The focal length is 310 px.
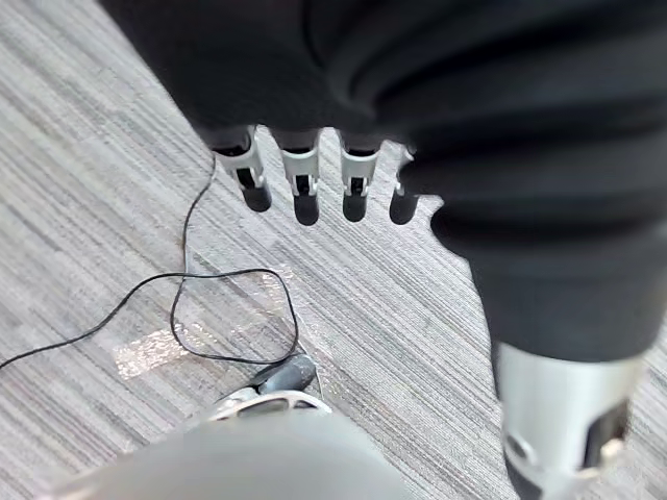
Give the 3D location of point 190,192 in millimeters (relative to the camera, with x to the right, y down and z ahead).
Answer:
(-321, -145, 668)

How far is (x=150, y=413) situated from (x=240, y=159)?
0.688 meters

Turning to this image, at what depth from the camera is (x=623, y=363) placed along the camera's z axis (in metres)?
0.081

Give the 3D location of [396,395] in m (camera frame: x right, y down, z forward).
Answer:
(0.109, 0.267, 0.619)

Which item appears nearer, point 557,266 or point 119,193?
point 557,266

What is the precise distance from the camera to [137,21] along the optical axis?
0.067 meters

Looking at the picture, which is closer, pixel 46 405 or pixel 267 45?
pixel 267 45

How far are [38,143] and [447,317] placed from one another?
0.925 m

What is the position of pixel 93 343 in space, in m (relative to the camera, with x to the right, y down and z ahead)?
(-0.490, 0.164, 0.620)

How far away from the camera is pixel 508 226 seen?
0.070 metres

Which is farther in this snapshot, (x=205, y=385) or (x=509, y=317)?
(x=205, y=385)

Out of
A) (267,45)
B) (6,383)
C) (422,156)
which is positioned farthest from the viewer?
(6,383)

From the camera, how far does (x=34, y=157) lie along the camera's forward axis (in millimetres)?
641

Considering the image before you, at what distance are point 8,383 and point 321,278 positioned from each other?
2.099ft

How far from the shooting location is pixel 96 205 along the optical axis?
64.3 centimetres

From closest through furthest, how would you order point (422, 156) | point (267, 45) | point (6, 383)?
point (267, 45) < point (422, 156) < point (6, 383)

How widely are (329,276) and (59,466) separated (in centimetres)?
62.7

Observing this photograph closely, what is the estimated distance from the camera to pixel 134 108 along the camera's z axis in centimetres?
67.3

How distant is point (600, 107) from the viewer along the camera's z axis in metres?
0.047

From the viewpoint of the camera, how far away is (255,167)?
0.129m

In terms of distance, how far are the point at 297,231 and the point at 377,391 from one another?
0.354m

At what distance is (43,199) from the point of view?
63.5cm

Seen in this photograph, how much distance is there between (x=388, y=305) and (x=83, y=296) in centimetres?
60.9
